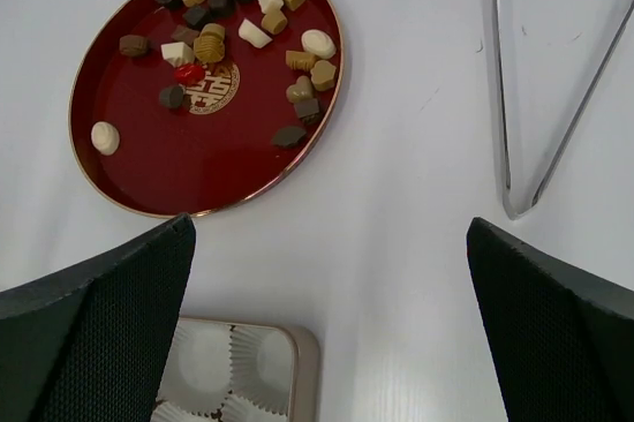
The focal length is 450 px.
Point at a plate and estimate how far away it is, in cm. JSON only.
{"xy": [203, 158], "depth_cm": 44.2}
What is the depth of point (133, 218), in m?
0.44
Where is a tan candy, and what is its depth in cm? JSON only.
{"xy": [297, 60], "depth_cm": 43.4}
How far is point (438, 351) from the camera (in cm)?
33.9
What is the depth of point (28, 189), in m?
0.48
